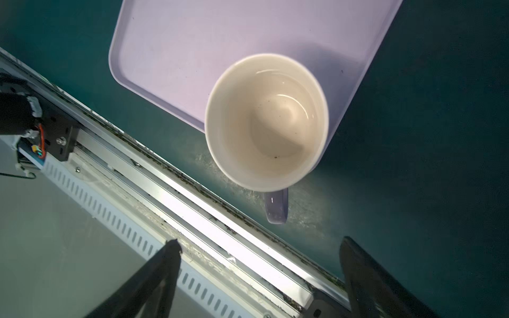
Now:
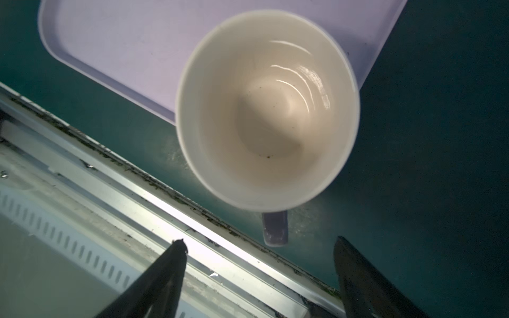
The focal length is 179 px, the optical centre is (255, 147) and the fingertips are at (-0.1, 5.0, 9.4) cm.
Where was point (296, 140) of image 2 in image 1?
[298, 143]
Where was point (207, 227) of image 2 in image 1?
[226, 217]
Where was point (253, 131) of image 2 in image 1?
[263, 136]
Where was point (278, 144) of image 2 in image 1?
[284, 147]
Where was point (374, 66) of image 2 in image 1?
[363, 79]
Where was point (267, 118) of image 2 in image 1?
[274, 126]
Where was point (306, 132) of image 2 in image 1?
[306, 136]
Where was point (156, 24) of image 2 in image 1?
[190, 53]
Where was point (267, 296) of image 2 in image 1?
[276, 279]
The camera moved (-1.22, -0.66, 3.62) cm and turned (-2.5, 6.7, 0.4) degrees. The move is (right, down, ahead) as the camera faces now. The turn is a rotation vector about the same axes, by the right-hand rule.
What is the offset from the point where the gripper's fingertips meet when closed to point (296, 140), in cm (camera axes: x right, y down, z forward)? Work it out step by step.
In image 1: (298, 143)
Lens distortion: small
Without the rotation = (298, 143) rotated by (2.5, -6.7, -0.4) degrees = (276, 135)
Shift in x = 276 − 296 = -20 px
Pixels from centre = 276 − 255 = 21 px
Depth = (focal length × move right − pixels from centre × move ahead) / shift = (179 × (-1.22) − 21 × 3.62) / (-20) = (-218.38 − 76.02) / (-20) = -294.4 / (-20) = 14.7 cm
Right of the camera = (x − centre x) × depth / focal length = (296 − 255) × 14.7 / 179 = 3.4 cm
Down from the camera = (y − centre y) × depth / focal length = (140 − 147) × 14.7 / 179 = -0.6 cm
From the fingertips = (right, down, depth) − fingertips = (3.4, -0.6, 14.7) − (-0.1, 5.0, 9.4) = (3.5, -5.6, 5.3) cm
Is that point where the fingertips would close? no
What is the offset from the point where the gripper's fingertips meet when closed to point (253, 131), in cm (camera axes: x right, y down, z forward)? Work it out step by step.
In image 1: (263, 136)
Lens distortion: small, but non-square pixels can throw off triangulation
Depth by eye ≈ 16.2 cm
Right of the camera = (x − centre x) × depth / focal length = (253 − 255) × 16.2 / 179 = -0.2 cm
Down from the camera = (y − centre y) × depth / focal length = (131 − 147) × 16.2 / 179 = -1.4 cm
From the fingertips = (right, down, depth) − fingertips = (-0.2, -1.4, 16.2) − (-0.1, 5.0, 9.4) = (-0.1, -6.4, 6.8) cm
Is that point where the fingertips would close? no
